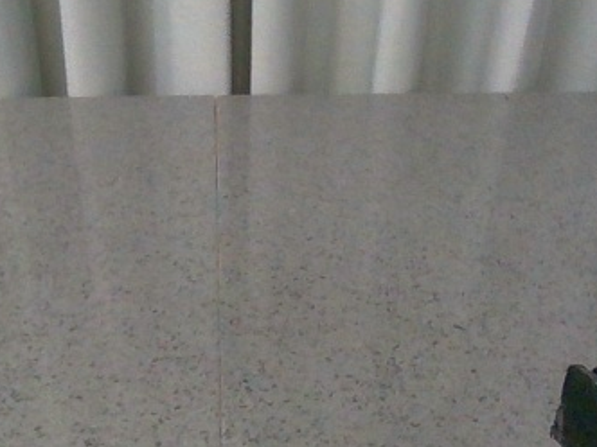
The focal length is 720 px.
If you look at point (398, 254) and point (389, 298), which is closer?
point (389, 298)

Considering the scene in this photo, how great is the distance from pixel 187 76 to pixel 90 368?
1.328 ft

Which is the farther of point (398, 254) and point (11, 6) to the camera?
point (11, 6)

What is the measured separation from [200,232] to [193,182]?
0.230 ft

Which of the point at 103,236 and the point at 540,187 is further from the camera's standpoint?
the point at 540,187

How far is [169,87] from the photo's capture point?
0.686 m

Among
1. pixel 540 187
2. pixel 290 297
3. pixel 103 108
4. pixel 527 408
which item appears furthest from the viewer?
pixel 103 108

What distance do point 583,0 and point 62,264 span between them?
1.815 feet

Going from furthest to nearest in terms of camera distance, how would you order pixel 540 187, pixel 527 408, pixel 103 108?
1. pixel 103 108
2. pixel 540 187
3. pixel 527 408

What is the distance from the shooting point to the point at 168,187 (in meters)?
0.496

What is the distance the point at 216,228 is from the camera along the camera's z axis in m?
0.453

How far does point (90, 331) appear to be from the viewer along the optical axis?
35.4cm

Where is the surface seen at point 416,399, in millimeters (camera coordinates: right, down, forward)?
(52, 80, 333)

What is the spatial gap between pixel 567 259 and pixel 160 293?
24.1cm

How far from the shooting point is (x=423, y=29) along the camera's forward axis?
0.683 metres

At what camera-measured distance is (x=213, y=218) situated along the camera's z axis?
1.523 ft

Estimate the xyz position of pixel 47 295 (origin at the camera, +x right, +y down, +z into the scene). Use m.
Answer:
(-0.137, 0.039, 0.377)

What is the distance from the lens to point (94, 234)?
17.17 inches

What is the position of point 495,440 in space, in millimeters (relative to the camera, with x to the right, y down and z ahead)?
(82, 92, 316)

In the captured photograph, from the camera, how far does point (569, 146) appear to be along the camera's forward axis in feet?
1.975

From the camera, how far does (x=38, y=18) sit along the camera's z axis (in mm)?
645

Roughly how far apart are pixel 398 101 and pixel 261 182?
0.695 ft

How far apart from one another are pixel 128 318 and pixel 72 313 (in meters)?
0.031
